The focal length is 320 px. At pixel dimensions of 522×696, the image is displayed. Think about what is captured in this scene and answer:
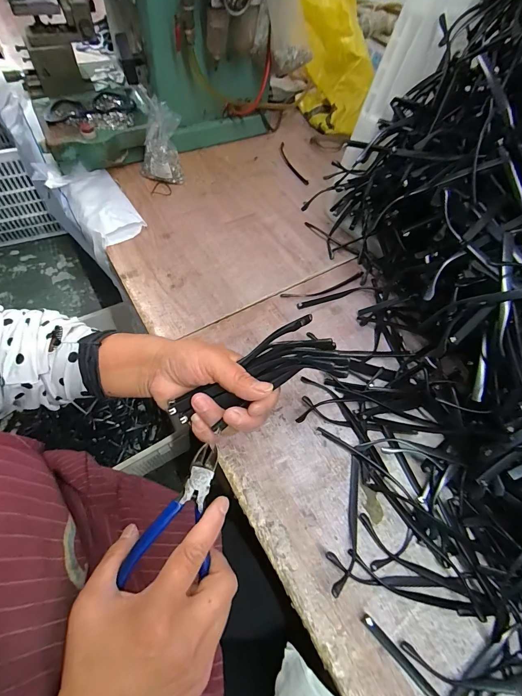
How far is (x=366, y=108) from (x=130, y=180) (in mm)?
397

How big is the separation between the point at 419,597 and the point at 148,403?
2.945 feet

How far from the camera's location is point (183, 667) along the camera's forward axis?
0.656 ft

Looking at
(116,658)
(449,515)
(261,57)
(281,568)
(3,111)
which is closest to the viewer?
(116,658)

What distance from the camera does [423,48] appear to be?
369mm

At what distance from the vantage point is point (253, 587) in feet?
1.380

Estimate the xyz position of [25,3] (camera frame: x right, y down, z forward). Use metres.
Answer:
(-0.372, -0.543, 0.458)

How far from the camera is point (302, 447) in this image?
37.5 centimetres

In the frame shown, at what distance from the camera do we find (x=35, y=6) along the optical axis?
46.9cm

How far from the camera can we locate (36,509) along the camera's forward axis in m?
0.223

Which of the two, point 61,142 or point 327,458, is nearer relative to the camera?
point 327,458

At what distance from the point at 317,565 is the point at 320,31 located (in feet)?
2.892

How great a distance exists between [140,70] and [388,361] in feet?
2.131

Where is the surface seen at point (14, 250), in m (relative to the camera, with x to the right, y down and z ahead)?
(-1.084, -0.430, 1.328)

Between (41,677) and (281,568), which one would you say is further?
(281,568)

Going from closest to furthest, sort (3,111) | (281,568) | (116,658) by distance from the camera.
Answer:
1. (116,658)
2. (281,568)
3. (3,111)

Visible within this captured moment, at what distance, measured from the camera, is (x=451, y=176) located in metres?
0.350

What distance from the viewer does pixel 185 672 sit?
7.91 inches

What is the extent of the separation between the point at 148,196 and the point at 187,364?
0.415 m

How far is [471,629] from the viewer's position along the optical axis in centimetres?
32.3

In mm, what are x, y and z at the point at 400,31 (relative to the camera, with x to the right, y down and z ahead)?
(154, -354, 356)

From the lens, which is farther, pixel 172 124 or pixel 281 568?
pixel 172 124

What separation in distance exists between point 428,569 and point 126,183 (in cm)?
68.1
